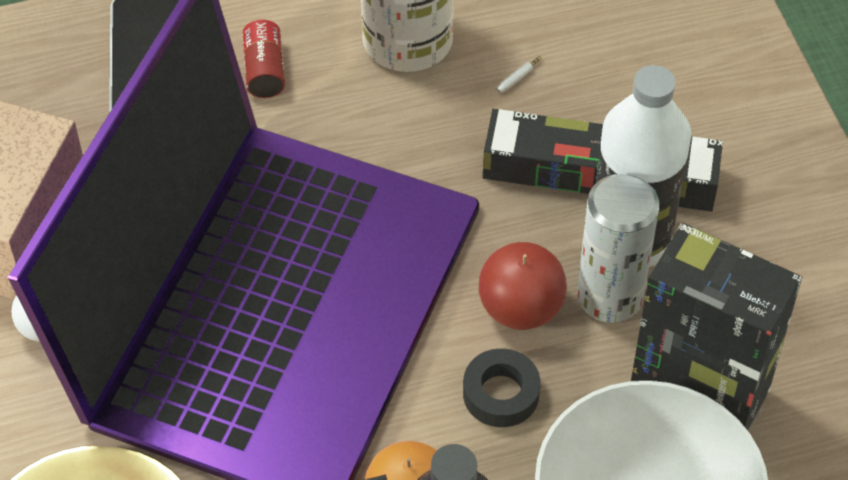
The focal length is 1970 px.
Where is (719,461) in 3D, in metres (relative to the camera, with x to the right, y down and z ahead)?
(0.219, 0.164, 1.453)

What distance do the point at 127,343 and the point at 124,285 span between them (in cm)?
5.3

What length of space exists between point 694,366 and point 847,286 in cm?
20.2

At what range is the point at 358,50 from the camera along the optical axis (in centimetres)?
171.2

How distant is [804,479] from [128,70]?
66.5 cm

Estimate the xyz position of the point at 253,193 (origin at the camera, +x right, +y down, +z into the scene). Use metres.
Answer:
(-0.140, -0.038, 1.609)

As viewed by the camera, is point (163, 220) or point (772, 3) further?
point (772, 3)

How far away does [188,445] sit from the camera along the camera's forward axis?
4.851 feet

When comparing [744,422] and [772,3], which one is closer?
[744,422]

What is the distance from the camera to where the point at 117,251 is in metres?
1.467

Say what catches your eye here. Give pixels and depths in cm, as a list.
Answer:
- can (617, 247): 146.3 cm
- laptop (232, 274): 156.6 cm

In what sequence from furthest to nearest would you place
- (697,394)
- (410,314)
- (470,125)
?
(470,125) > (410,314) > (697,394)

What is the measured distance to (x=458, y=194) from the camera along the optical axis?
5.283 feet

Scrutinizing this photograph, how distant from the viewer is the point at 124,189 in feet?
4.776

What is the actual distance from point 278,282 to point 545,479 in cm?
28.2

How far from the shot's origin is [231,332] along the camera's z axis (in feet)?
5.032

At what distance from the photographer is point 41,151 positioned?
1.540 m

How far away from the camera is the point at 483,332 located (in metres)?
1.549
